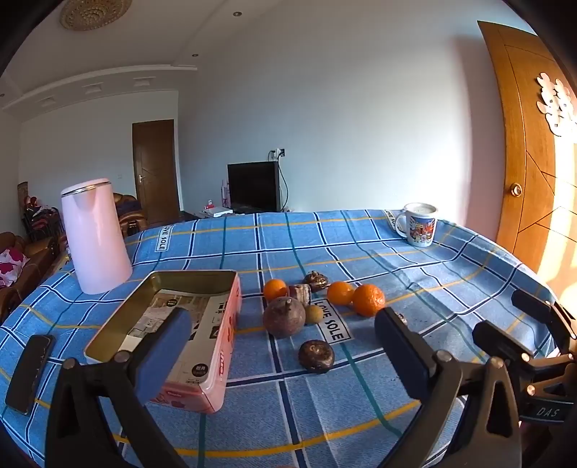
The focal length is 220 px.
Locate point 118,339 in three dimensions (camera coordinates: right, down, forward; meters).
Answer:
(-0.209, 0.119, 0.206)

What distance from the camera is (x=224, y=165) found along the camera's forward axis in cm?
260.7

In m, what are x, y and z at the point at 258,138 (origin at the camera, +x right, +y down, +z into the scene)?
(-0.242, -1.078, 2.005)

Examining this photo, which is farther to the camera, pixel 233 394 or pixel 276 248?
pixel 276 248

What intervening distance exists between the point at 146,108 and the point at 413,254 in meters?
4.791

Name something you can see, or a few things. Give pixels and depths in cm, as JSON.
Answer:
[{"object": "big purplish fruit", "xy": [283, 317], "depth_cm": 23.3}, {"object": "dark flattish fruit", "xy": [316, 355], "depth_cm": 19.6}, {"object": "open tin", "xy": [230, 317], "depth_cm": 24.4}]

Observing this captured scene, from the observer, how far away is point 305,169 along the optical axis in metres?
1.684

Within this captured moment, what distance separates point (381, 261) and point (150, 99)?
15.816 ft

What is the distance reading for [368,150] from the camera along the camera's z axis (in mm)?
1252

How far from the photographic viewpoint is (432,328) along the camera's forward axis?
0.227 metres

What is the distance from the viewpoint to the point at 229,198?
2415 mm

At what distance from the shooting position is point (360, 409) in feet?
0.489

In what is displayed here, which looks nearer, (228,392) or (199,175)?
(228,392)

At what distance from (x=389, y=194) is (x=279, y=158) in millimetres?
1027

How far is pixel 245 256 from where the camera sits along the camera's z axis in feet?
1.536

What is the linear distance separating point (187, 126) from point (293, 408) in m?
4.222

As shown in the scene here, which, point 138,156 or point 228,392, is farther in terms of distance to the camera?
point 138,156

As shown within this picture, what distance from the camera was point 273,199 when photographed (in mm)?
1801
